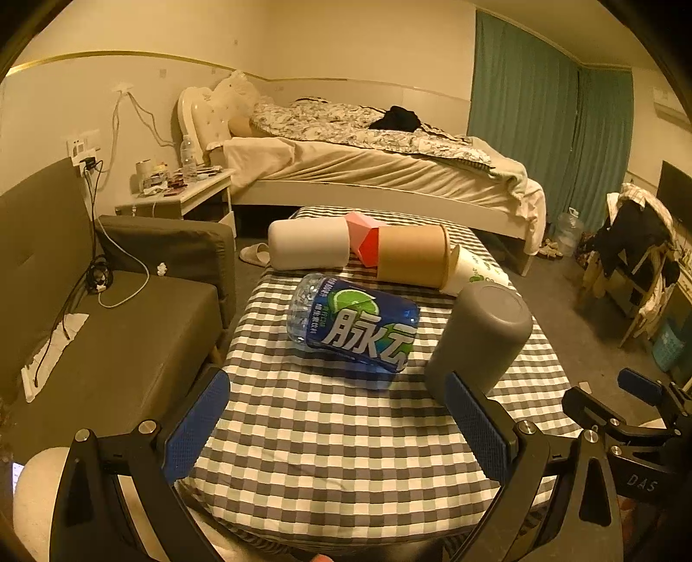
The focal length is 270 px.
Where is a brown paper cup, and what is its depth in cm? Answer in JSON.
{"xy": [414, 254], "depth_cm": 30.8}
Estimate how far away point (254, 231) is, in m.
1.574
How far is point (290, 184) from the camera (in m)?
1.252
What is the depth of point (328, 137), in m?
1.253
